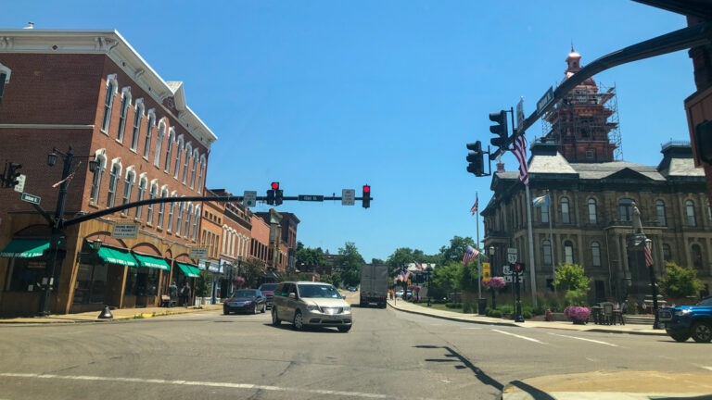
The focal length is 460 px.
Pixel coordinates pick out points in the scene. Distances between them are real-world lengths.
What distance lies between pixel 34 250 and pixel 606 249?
53.9 meters

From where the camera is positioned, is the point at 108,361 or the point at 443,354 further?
the point at 443,354

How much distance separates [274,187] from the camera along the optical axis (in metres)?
20.0

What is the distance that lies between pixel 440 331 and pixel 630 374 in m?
10.7

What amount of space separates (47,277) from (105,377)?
1572cm

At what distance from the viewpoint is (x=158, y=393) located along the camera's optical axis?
20.1 feet

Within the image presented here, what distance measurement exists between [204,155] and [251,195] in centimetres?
2176

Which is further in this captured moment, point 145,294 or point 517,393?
point 145,294

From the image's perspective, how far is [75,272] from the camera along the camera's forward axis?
2222cm

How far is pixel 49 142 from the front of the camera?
23438mm

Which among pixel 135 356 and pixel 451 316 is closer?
pixel 135 356

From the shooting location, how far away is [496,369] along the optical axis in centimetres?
893

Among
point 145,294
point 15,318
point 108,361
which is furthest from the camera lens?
point 145,294

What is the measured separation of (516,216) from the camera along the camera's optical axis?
55906 millimetres

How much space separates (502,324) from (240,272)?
33011 mm

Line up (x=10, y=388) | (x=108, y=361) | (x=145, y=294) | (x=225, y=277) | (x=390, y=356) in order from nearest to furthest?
(x=10, y=388)
(x=108, y=361)
(x=390, y=356)
(x=145, y=294)
(x=225, y=277)

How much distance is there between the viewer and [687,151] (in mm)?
57062

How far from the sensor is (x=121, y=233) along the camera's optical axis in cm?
2327

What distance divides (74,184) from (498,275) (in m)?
52.6

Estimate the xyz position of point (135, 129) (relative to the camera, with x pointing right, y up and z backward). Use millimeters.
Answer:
(-13645, 4395, -28203)

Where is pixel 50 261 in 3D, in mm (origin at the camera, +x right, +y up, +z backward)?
(-13309, -2686, -19828)

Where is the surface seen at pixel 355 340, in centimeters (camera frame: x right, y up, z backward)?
(-1, -417, -1352)

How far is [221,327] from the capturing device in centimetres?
1658
